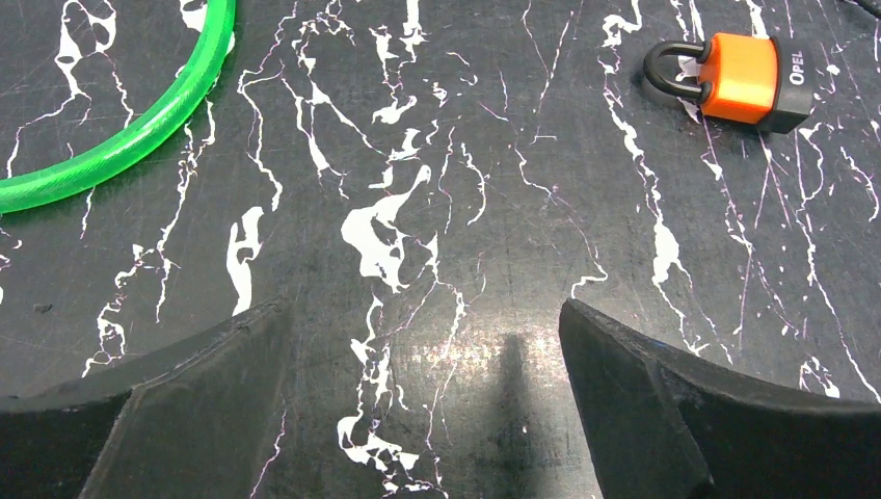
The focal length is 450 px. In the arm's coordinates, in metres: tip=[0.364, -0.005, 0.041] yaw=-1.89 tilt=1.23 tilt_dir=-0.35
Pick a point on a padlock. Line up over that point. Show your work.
Padlock: at (756, 77)
Where the gripper would land: (420, 324)
Error right in the image ≈ 0.152 m
Error up in the image ≈ 0.110 m
Image right, in the arm's axes = (cos(yaw), sin(yaw)) = (cos(-1.89), sin(-1.89)) = (-0.314, -0.949)
Image up, in the arm's axes = (-sin(yaw), cos(yaw)) = (0.949, -0.314)
Move = error right · image right + error up · image up = 0.152 · (-0.314, -0.949) + 0.110 · (0.949, -0.314) = (0.057, -0.179) m
Target = tip + move = (0.364, -0.005) + (0.057, -0.179) = (0.421, -0.184) m
Distance to move = √(0.057² + (-0.179)²) = 0.188 m
Lined up already (within 0.02 m)? 0.188 ≥ 0.02, so no
